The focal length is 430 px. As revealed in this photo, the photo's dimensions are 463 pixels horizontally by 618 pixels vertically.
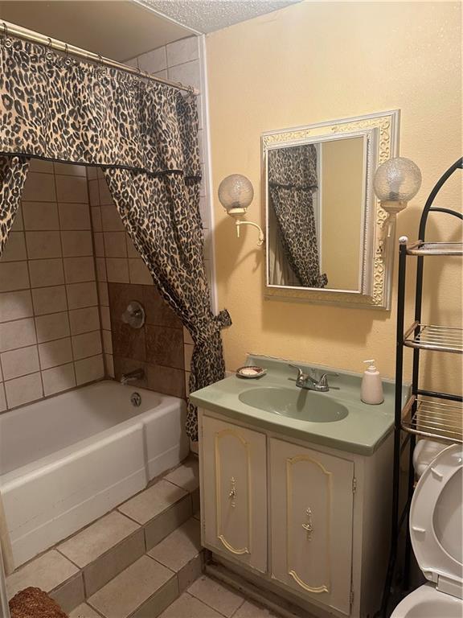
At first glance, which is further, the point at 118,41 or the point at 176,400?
the point at 176,400

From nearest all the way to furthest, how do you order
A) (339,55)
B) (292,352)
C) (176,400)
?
1. (339,55)
2. (292,352)
3. (176,400)

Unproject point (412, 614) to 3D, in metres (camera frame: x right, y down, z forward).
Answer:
(0.56, 0.95, 1.35)

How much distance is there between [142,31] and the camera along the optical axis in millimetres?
2027

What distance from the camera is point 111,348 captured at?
293cm

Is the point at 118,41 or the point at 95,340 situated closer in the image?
the point at 118,41

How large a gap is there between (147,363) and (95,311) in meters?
0.55

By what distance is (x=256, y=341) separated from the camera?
7.10 feet

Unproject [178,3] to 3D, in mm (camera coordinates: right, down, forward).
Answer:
(-217, -1240, 1761)

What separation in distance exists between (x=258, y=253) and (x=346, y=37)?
94cm

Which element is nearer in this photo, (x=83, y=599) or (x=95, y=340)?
(x=83, y=599)

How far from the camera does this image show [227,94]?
2037 millimetres

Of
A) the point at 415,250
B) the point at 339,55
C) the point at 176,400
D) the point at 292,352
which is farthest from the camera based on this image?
the point at 176,400

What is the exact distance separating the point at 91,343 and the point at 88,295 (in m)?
0.32

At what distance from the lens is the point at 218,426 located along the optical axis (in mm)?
1815

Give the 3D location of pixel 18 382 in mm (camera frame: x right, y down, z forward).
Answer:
(-1237, 428, 2520)

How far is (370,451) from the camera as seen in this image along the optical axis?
141 centimetres

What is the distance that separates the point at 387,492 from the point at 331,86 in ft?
5.23

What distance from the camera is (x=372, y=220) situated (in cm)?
171

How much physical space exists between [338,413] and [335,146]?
1079 mm

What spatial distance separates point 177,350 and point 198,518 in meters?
0.90

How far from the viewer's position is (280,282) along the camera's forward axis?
2004mm

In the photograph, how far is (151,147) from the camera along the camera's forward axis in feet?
6.35
